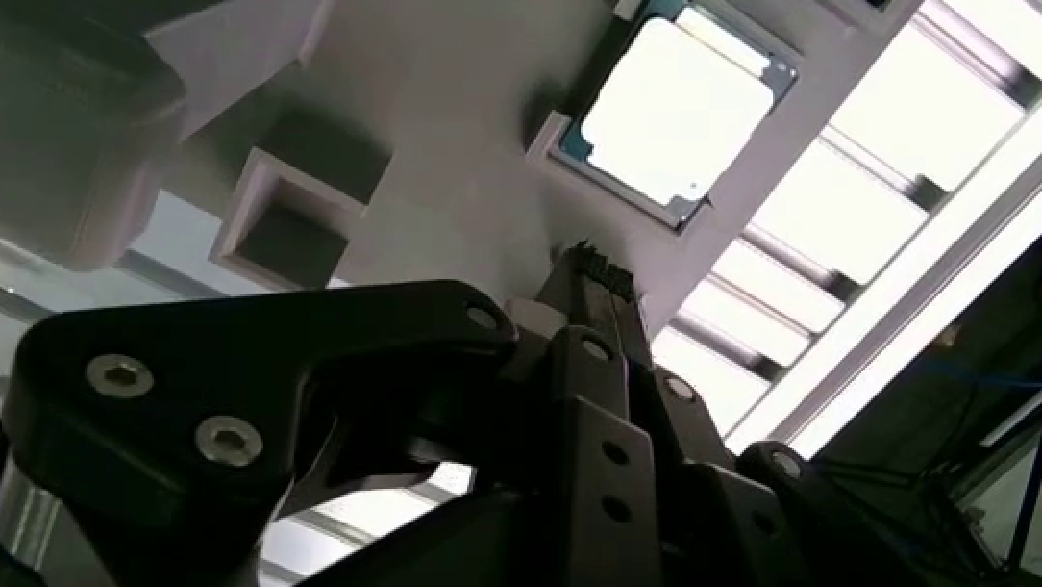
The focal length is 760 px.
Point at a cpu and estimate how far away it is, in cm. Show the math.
Pixel: (679, 95)
Edges: (622, 183), (727, 29)
Size in the image = sqrt((727 - 622)^2 + (183 - 29)^2) = 186 px
Actual size: about 4.9 cm
Distance from the camera = focal length * actual size / size in the image = 760 * 4.9 / 186 = 20.0 cm
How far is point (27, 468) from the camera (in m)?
0.075
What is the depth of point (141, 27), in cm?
10.4
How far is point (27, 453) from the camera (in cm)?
7.4
